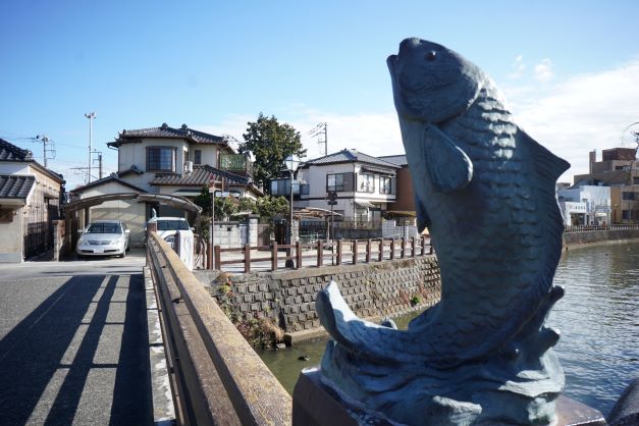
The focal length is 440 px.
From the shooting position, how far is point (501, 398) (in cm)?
129

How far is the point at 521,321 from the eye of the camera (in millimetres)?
1372

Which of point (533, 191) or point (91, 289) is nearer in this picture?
point (533, 191)

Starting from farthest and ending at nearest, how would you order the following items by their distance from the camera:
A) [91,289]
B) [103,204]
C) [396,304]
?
[103,204]
[396,304]
[91,289]

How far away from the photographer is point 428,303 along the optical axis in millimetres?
17844

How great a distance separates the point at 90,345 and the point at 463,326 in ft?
20.0

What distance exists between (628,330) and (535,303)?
1426 centimetres

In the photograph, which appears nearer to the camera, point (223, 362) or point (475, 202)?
point (475, 202)

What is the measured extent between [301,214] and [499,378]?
24415 millimetres

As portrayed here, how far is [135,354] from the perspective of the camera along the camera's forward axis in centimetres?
574

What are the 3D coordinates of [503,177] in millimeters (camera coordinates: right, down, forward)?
(606, -116, 1430)

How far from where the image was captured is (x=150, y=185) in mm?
23734

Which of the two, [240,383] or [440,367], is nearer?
[440,367]

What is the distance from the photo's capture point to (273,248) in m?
12.8

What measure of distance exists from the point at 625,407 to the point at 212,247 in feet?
35.0

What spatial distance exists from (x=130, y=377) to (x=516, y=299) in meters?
4.83

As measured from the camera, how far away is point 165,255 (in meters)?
5.86

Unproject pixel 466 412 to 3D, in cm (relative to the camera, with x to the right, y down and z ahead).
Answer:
(39, 53, 116)

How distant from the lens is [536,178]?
1462mm

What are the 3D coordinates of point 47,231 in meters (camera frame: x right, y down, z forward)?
(-11.74, 0.81, 18.78)

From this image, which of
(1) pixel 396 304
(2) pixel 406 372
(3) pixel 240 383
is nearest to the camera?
(2) pixel 406 372

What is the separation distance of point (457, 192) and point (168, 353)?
3.98 m

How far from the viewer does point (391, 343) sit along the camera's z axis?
4.81 feet
